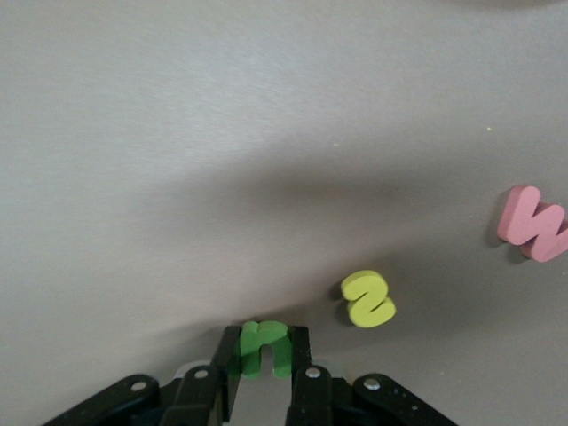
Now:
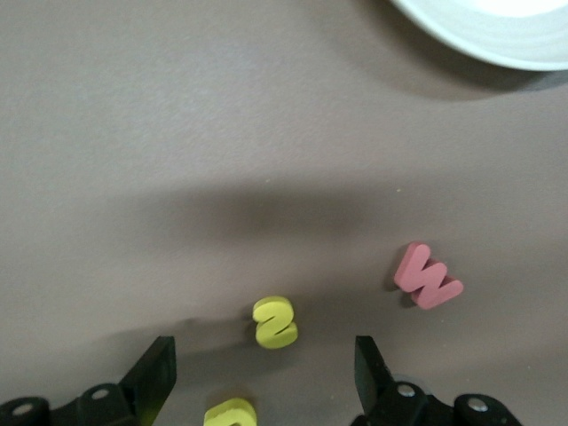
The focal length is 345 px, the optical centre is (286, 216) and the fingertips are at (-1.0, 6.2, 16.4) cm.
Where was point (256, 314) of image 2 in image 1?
[346, 293]
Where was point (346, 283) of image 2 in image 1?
[441, 245]
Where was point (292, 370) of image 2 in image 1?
[395, 347]
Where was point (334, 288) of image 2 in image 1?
[428, 253]
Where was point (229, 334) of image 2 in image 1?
[319, 317]
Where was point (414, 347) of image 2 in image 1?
[533, 308]
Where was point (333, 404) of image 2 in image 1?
[444, 380]
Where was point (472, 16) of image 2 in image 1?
out of view
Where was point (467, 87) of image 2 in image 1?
out of view
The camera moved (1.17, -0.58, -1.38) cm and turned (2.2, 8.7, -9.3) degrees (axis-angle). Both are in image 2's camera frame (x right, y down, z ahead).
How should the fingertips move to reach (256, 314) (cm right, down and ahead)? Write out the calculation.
Match in image 1: (346, 293)
Lens distortion: small
With the camera's turn undone = (346, 293) rotated by (-2.2, -8.7, 9.3) degrees = (279, 310)
Disparity in x = 279 - 256 = 23 px
Pixels from centre = 279 - 286 = -7 px
Depth = (focal length * move right - pixels from centre * move ahead) / disparity = (345 * 1.17 - (-7) * (-1.38)) / 23 = (403.65 - 9.66) / 23 = 393.99 / 23 = 17.1 cm
Right of the camera = (x - centre x) * depth / focal length = (256 - 286) * 17.1 / 345 = -1.5 cm
Down from the camera = (y - centre y) * depth / focal length = (314 - 216) * 17.1 / 345 = 4.9 cm
Offset = (right, down, depth) - fingertips = (-1.5, 4.9, 17.1) - (-1.0, 6.2, 16.4) = (-0.5, -1.3, 0.7) cm
Between the fingers? maybe
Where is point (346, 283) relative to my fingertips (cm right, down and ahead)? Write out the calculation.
Match in image 1: (441, 245)
Lens distortion: small
With the camera's turn undone = (441, 245) rotated by (-2.2, -8.7, 9.3) degrees = (375, 276)
Disparity in x = 375 - 346 = 29 px
Pixels from centre = 375 - 286 = 89 px
Depth = (focal length * move right - pixels from centre * move ahead) / disparity = (345 * 1.17 - 89 * (-1.38)) / 29 = (403.65 - (-122.82)) / 29 = 526.47 / 29 = 18.2 cm
Right of the camera = (x - centre x) * depth / focal length = (346 - 286) * 18.2 / 345 = 3.2 cm
Down from the camera = (y - centre y) * depth / focal length = (283 - 216) * 18.2 / 345 = 3.5 cm
Offset = (right, down, depth) - fingertips = (3.2, 3.5, 18.2) - (-1.0, 6.2, 16.4) = (4.2, -2.7, 1.8) cm
Between the fingers? no
